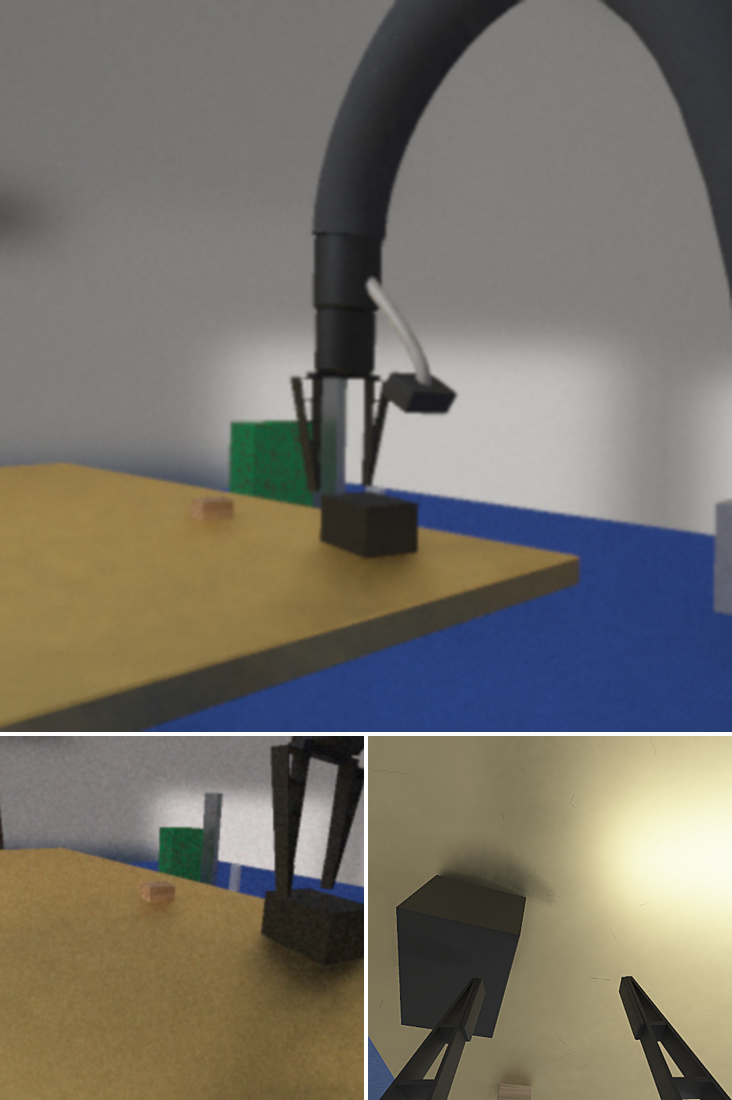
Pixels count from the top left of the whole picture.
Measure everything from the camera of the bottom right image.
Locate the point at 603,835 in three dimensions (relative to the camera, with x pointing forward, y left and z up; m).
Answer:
(0.149, -0.035, 0.054)

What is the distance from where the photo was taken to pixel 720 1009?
238 millimetres

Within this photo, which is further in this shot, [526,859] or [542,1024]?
[542,1024]

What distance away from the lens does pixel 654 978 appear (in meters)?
0.21

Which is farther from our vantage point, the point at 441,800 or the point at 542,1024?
the point at 542,1024

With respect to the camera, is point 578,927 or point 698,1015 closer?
point 578,927

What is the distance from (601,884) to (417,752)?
135 mm

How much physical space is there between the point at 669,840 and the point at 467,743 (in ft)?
0.44

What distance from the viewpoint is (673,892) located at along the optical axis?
17.1cm

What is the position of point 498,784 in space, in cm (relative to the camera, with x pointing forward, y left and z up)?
(13.3, 3.1, 7.9)

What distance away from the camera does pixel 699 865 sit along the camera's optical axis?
0.527ft

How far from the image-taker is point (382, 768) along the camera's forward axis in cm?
12.8

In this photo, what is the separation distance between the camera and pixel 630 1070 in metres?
0.29

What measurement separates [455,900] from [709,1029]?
297mm

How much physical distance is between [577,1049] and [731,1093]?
0.857 ft

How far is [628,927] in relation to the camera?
18.5 cm

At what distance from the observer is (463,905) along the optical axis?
134 mm
